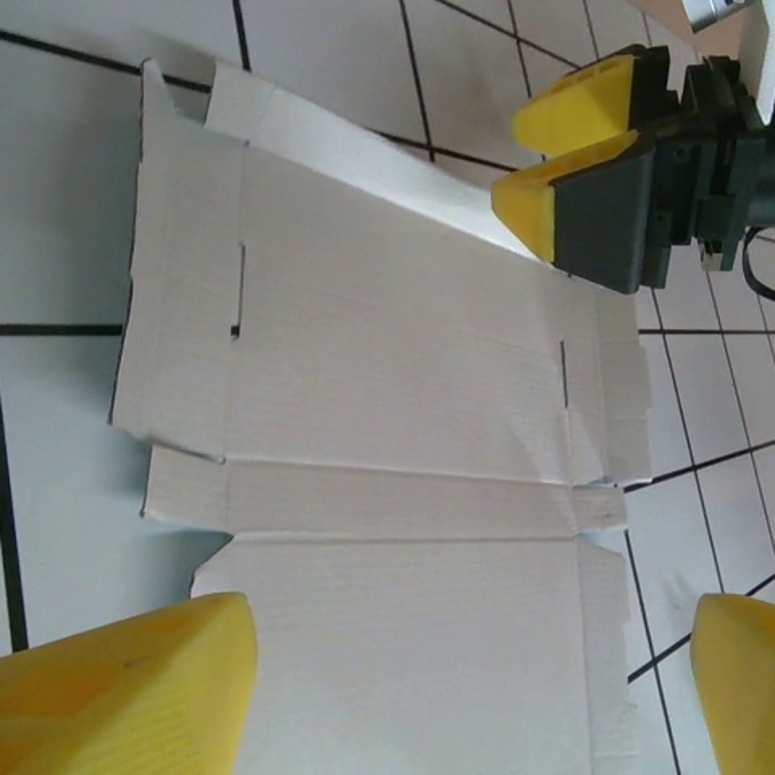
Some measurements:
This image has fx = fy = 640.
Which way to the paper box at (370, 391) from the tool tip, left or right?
Left.

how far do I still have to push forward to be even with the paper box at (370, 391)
0.179 m.

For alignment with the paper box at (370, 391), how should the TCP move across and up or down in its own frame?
Left 0.042 m, down 0.051 m.

